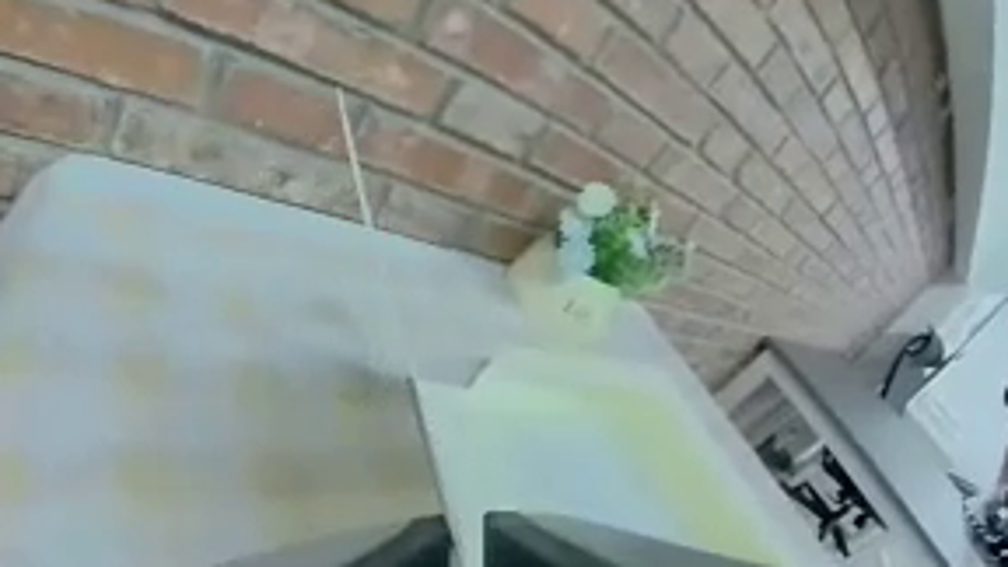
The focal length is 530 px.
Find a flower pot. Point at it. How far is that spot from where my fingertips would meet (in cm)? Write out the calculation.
Where the fingertips would meet: at (485, 509), depth ≈ 11.0 cm
Flower pot: at (572, 309), depth ≈ 57.0 cm
Forward = object depth − fingertip depth = 57.0 − 11.0 = 46.0 cm
Right of the fingertips ≈ 12.7 cm
Down from the fingertips ≈ -0.6 cm
Distance = √(forward² + right² + down²) = √(46.0² + 12.7² + (-0.6)²) = 47.7 cm
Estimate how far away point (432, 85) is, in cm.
43.8
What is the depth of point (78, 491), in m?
0.20
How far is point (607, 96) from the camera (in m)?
0.52
